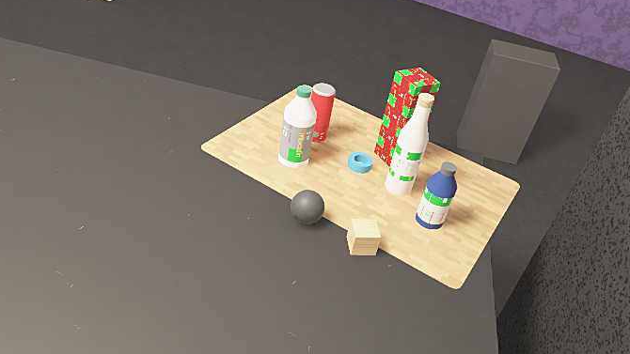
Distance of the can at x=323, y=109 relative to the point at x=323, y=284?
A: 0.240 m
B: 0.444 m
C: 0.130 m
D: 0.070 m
B
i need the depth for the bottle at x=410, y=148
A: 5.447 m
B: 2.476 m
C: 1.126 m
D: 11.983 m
C
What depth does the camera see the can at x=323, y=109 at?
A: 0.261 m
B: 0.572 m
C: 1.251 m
C
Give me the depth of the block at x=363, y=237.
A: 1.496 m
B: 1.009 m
B
